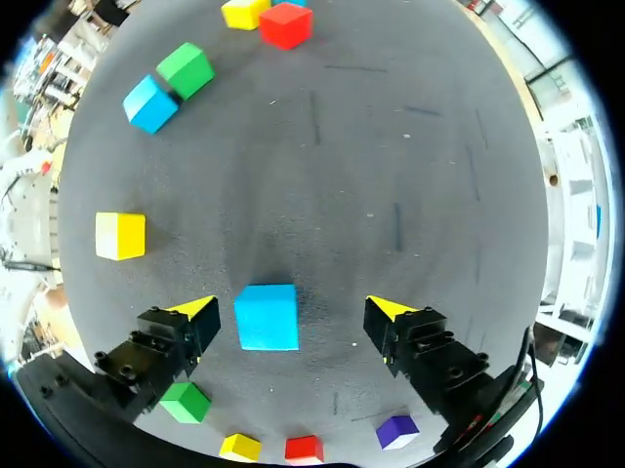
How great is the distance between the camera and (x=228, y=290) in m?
0.12

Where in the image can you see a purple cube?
(396, 431)

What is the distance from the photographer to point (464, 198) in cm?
11.7

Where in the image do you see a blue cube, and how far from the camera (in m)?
(267, 316), 0.091 m

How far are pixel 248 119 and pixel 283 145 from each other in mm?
31

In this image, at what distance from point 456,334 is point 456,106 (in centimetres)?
19.5

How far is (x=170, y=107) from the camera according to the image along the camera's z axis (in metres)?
0.11

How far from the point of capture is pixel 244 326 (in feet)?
0.30

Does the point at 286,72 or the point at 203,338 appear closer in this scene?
the point at 203,338

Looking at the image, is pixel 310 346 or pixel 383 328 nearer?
pixel 383 328

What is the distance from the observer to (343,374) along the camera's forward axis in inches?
4.75

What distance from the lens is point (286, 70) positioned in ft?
0.39

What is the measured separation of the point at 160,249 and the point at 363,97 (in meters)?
0.18

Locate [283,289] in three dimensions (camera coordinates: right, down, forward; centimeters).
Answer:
(-0.9, 3.4, 11.1)

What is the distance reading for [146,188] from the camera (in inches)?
4.78

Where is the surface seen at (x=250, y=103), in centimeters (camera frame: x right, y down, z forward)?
(-3.3, -8.3, 11.9)

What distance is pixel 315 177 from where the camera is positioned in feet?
0.39

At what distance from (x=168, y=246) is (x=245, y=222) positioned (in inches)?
2.37
